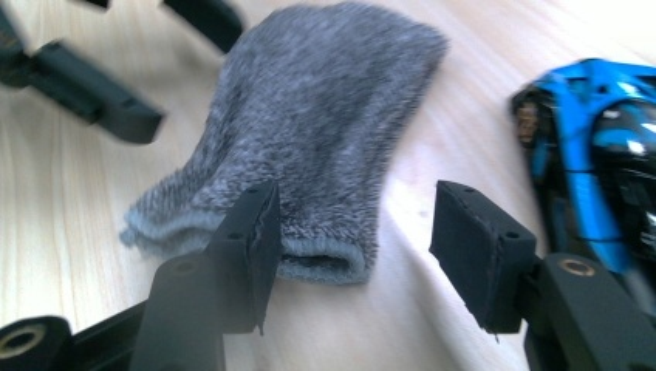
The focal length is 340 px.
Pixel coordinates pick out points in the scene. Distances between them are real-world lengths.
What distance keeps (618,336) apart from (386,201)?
0.324ft

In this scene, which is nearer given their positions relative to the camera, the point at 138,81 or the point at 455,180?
the point at 455,180

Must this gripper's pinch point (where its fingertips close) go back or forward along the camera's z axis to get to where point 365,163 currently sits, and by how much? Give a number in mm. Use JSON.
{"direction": "forward", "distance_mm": 22}

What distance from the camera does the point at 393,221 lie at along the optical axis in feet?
0.461

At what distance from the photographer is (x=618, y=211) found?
0.105 m

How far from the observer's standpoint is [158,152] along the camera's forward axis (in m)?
0.173

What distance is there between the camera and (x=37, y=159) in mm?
181

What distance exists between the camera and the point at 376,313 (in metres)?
0.125

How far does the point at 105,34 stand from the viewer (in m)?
0.227

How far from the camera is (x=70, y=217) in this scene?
6.35 inches

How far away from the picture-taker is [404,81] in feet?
0.519

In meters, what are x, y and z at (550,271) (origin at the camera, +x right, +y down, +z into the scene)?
(0.042, 0.016, 0.062)

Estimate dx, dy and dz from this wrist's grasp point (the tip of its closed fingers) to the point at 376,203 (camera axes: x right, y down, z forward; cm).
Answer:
(1.1, 0.1, 2.7)

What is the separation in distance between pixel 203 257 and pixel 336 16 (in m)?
0.138

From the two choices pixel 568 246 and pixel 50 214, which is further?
pixel 50 214

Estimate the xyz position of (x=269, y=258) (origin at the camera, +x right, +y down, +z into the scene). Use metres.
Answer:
(-0.015, 0.019, 0.086)

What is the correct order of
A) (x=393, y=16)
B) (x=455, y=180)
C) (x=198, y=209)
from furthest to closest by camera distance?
(x=393, y=16) > (x=455, y=180) > (x=198, y=209)

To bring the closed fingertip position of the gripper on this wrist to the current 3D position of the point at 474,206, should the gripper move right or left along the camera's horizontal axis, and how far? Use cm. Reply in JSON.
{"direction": "right", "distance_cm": 2.7}

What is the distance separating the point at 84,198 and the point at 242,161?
107 mm

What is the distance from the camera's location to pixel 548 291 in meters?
0.061

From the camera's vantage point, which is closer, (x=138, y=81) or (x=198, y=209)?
(x=198, y=209)

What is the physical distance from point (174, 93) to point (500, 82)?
0.579 ft

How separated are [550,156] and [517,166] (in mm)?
19

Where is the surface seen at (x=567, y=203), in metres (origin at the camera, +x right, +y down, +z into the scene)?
(0.083, 0.006, 0.116)

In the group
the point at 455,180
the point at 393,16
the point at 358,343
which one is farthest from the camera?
the point at 393,16

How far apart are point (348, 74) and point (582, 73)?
10.0 centimetres

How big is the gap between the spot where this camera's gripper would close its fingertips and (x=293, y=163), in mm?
29
